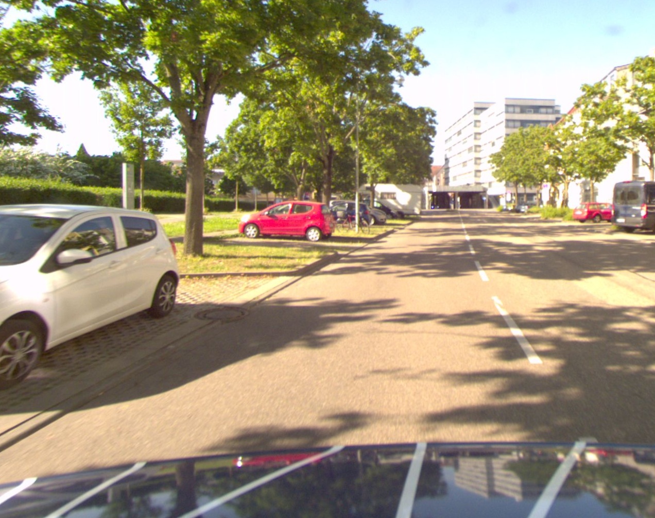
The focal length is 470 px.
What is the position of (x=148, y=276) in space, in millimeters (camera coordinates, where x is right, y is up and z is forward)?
(-2129, -170, 6502)

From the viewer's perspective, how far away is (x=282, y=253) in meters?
13.8

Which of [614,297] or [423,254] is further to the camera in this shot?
[423,254]

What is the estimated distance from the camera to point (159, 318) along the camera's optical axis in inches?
271

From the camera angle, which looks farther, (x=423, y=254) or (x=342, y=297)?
(x=423, y=254)

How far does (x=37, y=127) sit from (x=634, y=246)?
19.8 m

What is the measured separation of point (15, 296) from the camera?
467 centimetres

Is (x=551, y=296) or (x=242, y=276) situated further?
(x=242, y=276)

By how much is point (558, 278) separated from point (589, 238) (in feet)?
36.4

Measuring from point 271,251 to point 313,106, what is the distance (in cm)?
844

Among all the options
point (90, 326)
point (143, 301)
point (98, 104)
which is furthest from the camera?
point (98, 104)

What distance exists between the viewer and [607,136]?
23392 millimetres

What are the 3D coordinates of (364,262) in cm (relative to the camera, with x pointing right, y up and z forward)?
(114, -8, 1305)

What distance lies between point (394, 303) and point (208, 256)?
22.3 ft

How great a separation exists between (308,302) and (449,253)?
7011 mm

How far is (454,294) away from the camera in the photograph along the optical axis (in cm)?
812

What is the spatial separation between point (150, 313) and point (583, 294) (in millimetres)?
6769

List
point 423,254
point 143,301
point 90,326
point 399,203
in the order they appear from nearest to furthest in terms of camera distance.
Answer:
point 90,326 → point 143,301 → point 423,254 → point 399,203

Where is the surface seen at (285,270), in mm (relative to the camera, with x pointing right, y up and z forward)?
(-839, -218, 11272)

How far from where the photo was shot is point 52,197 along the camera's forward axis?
24732 millimetres

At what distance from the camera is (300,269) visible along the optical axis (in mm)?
11156

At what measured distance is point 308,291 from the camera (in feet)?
30.4

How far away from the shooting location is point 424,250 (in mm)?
15440
